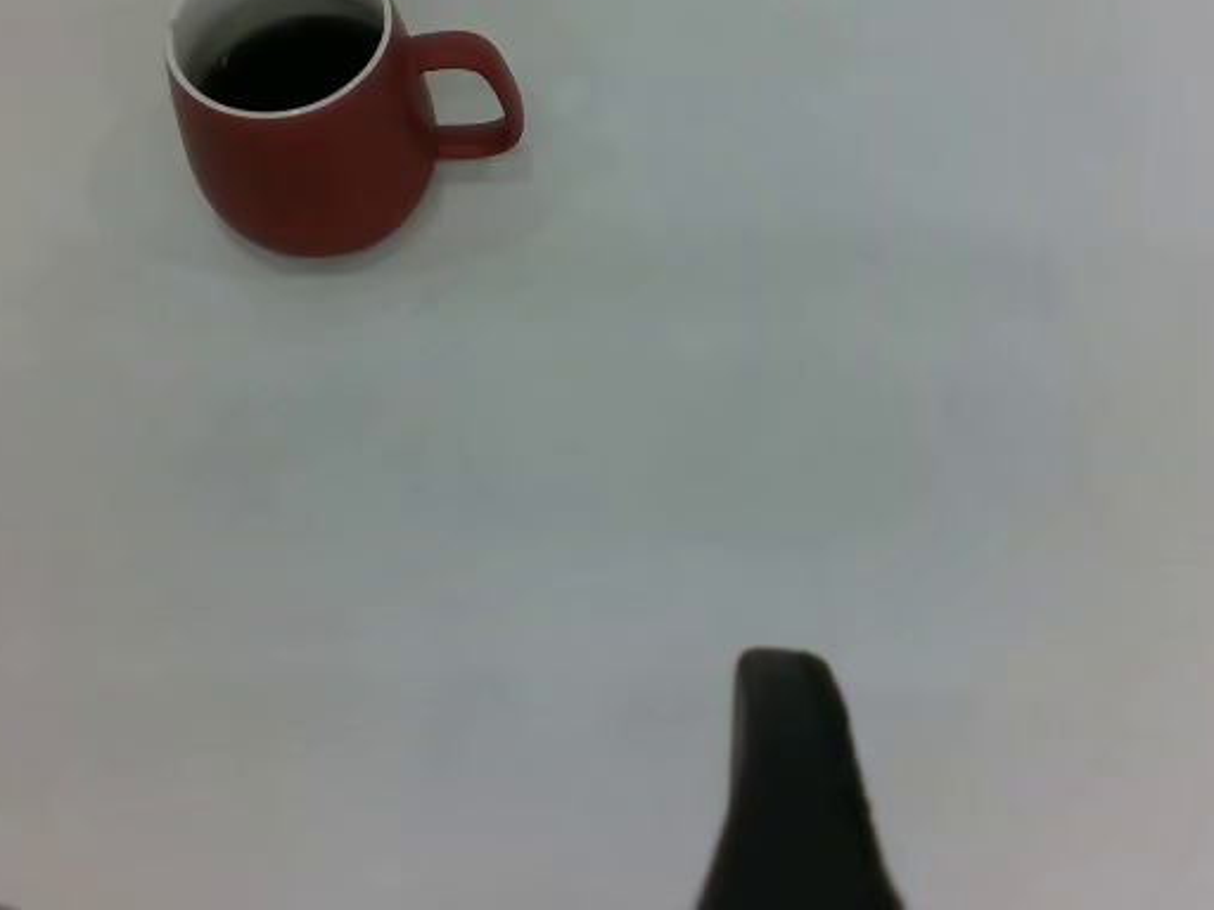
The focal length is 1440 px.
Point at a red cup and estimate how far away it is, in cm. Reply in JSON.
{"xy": [318, 181], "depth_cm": 51.8}
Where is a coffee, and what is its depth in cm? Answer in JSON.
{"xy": [292, 62], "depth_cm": 55.7}
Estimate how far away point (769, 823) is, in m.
0.10
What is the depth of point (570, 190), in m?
0.58
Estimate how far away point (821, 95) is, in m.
0.60
